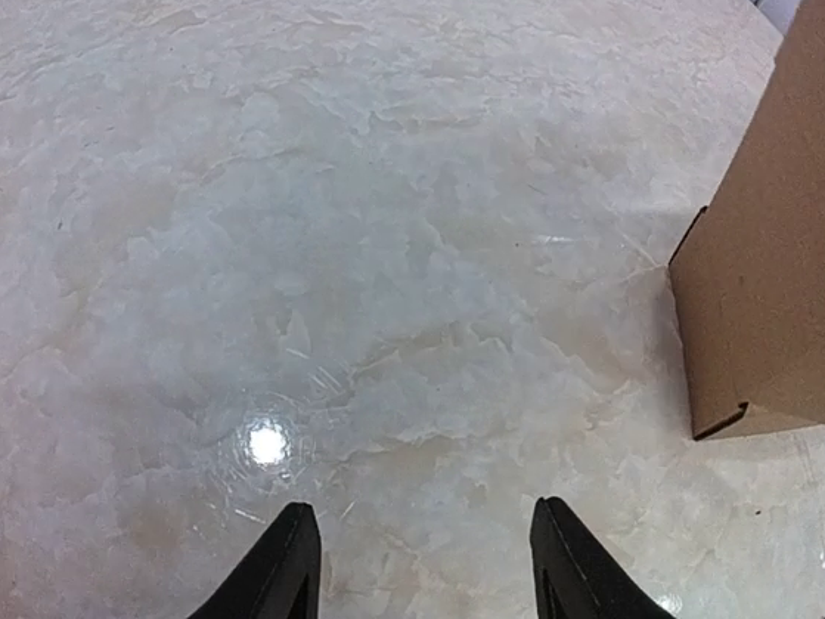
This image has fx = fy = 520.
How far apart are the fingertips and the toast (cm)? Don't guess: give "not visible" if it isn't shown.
not visible
